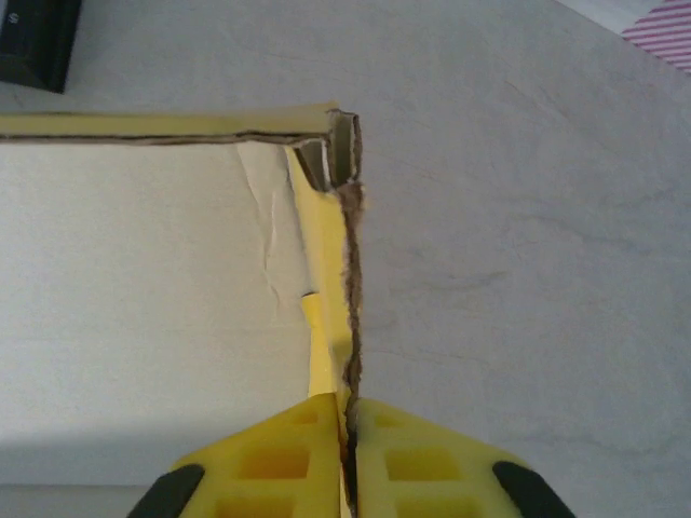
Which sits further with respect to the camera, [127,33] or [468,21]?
[468,21]

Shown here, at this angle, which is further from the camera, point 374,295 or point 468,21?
point 468,21

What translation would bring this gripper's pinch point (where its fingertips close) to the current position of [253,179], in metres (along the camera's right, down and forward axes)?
(-0.053, -0.083, 0.158)

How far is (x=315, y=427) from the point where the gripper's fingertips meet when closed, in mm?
18

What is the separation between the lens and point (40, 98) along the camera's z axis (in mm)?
264

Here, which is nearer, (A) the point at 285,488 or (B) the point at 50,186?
(A) the point at 285,488

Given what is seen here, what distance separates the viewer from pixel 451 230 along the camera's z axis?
32.2 cm

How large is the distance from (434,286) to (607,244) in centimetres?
16.4

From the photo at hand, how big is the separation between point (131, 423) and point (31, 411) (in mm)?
55

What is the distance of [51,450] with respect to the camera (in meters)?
0.241

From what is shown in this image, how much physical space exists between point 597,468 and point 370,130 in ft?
1.049

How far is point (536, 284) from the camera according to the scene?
33.5cm

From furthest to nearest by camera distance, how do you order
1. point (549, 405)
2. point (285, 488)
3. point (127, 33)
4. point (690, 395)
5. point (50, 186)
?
point (690, 395) → point (549, 405) → point (127, 33) → point (50, 186) → point (285, 488)

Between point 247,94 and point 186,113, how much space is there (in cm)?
4.4

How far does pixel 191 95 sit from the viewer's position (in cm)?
28.6

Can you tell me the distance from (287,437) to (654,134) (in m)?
0.445

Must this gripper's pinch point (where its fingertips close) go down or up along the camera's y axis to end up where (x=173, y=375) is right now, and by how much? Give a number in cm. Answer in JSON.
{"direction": "down", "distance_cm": 3.4}

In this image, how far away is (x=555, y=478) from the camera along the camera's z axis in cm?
32.4

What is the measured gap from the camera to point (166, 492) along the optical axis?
60 mm

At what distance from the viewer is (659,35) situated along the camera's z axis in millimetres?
367

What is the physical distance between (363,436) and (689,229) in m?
0.438

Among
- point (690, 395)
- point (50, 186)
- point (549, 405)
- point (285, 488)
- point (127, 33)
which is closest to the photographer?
point (285, 488)

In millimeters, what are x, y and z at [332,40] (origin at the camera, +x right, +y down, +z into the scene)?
(-6, -163, 313)

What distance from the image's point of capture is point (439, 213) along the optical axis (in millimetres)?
321

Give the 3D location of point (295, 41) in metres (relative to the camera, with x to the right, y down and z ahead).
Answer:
(-0.033, -0.159, 0.306)

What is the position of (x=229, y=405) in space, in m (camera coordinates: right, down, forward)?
(-0.068, 0.089, 0.259)

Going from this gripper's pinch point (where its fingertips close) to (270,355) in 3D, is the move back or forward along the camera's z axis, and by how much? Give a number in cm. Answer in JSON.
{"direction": "forward", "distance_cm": 17.2}
